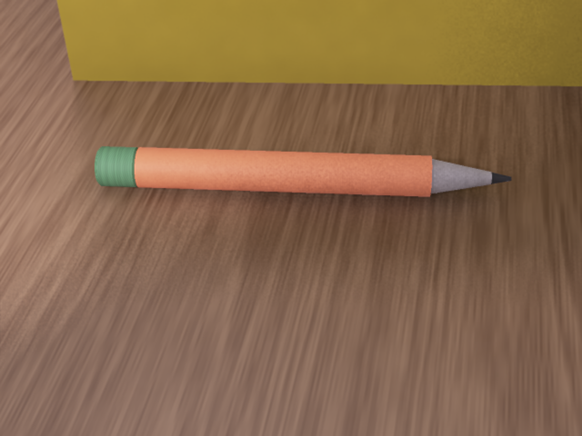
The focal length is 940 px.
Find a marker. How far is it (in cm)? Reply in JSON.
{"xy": [285, 172], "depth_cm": 32.3}
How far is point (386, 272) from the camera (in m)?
0.301
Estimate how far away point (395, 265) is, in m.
0.303
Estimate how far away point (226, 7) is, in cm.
36.6
